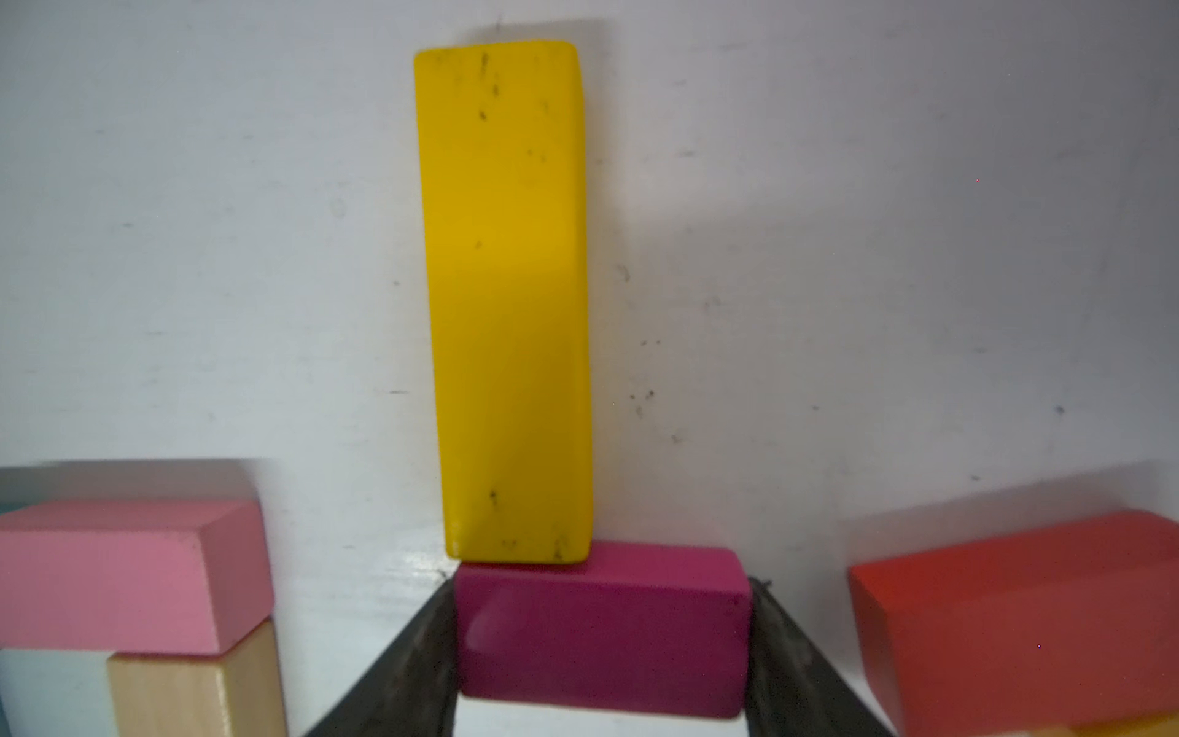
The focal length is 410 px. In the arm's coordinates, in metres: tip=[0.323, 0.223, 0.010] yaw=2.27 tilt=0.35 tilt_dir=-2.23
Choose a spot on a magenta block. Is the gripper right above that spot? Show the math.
Magenta block: pixel (602, 628)
Where the gripper would land: (611, 606)
Gap right in the picture: about -0.001 m
Gap up in the picture: about 0.005 m (measured in the arm's xy plane; from this camera angle, the point appears below the landing spot)
Picture right, in the arm's axes = (cos(yaw), sin(yaw)) = (cos(2.27), sin(2.27)) = (-0.644, 0.765)
Picture up, in the arm's axes = (-sin(yaw), cos(yaw)) = (-0.765, -0.644)
Move = gap right * picture right + gap up * picture up = -0.001 * (-0.644, 0.765) + 0.005 * (-0.765, -0.644) = (-0.003, -0.004) m
Target = tip + move = (0.323, 0.223) + (-0.003, -0.004) = (0.320, 0.219) m
Distance to move = sqrt((-0.003)^2 + (-0.004)^2) = 0.005 m
Lined up (within 0.02 m)? 0.005 < 0.02, so yes
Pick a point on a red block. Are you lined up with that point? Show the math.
Red block: pixel (1020, 613)
Where the gripper would land: (611, 606)
Gap right in the picture: about 0.077 m
Gap up in the picture: about 0.011 m
Picture right, in the arm's axes = (cos(yaw), sin(yaw)) = (cos(2.27), sin(2.27)) = (-0.644, 0.765)
Picture up, in the arm's axes = (-sin(yaw), cos(yaw)) = (-0.765, -0.644)
Move = gap right * picture right + gap up * picture up = 0.077 * (-0.644, 0.765) + 0.011 * (-0.765, -0.644) = (-0.058, 0.052) m
Target = tip + move = (0.323, 0.223) + (-0.058, 0.052) = (0.265, 0.275) m
Distance to move = sqrt((-0.058)^2 + 0.052^2) = 0.078 m
Lined up (within 0.02 m)? 0.078 >= 0.02, so no
